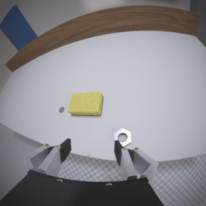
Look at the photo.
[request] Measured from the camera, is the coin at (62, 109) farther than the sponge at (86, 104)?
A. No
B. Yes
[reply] B. Yes
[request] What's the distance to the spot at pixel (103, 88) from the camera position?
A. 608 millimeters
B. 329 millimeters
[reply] B. 329 millimeters
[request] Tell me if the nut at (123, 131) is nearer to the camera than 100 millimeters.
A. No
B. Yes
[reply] A. No
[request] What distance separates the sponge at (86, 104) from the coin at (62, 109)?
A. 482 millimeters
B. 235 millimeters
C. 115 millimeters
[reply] C. 115 millimeters
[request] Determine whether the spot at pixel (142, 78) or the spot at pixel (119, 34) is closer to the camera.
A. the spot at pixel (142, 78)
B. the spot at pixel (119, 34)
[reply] A. the spot at pixel (142, 78)
